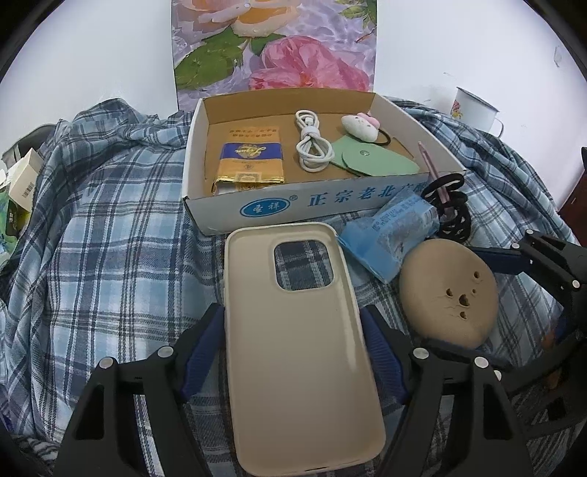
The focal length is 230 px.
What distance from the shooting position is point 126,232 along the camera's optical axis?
0.490 feet

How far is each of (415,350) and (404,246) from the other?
0.071 metres

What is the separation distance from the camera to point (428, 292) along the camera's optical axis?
0.112m

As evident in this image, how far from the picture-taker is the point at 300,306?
0.400 feet

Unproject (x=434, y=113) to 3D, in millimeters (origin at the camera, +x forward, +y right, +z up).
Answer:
(271, 233, 223)

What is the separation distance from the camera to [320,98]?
24.2 centimetres

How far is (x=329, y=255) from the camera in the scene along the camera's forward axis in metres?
0.144

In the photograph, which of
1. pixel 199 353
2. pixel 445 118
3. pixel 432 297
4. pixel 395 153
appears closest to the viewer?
pixel 199 353

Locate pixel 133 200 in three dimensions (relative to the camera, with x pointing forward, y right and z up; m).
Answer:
(0.167, -0.149, 0.044)

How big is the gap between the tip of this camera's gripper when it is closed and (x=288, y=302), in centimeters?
0.9

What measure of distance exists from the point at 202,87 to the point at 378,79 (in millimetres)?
316

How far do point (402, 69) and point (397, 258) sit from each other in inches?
16.93

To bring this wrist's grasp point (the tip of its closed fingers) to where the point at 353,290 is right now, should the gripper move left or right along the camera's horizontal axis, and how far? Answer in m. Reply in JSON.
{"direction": "right", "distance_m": 0.034}

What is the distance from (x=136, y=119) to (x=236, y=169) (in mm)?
245

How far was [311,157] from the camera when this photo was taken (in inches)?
6.90

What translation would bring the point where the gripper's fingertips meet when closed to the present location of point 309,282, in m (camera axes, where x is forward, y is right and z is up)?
(0.002, 0.009, 0.014)

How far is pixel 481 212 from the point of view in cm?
18.4

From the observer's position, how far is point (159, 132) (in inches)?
8.25

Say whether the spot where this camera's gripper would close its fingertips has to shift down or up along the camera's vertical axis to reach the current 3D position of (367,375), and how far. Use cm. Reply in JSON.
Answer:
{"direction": "down", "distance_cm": 3.2}

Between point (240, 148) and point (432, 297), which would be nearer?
point (432, 297)

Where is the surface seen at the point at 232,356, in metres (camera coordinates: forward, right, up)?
(0.103, -0.032, -0.056)

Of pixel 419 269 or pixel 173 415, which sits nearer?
pixel 173 415

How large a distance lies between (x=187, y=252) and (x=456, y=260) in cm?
17.6

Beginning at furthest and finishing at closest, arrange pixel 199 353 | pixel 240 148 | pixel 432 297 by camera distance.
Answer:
1. pixel 240 148
2. pixel 432 297
3. pixel 199 353

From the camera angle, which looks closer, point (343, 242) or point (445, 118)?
point (343, 242)

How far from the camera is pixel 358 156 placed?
7.86 inches

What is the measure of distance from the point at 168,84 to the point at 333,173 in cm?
31.4
